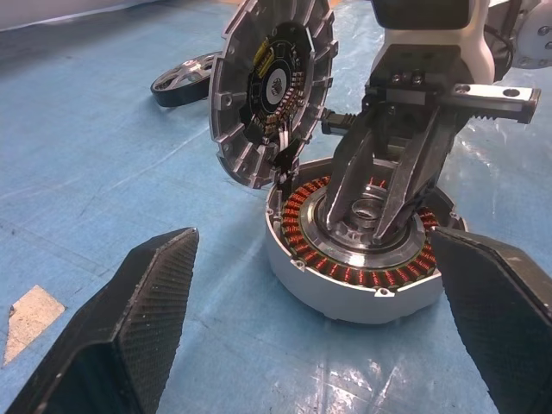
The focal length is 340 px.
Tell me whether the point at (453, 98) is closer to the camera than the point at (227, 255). Yes
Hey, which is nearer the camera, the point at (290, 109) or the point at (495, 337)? point at (495, 337)
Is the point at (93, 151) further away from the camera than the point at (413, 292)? Yes
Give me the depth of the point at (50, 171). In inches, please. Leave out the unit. 9.4
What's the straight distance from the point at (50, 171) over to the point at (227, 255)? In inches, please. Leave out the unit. 6.0
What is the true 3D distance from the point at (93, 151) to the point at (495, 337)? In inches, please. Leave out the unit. 10.8
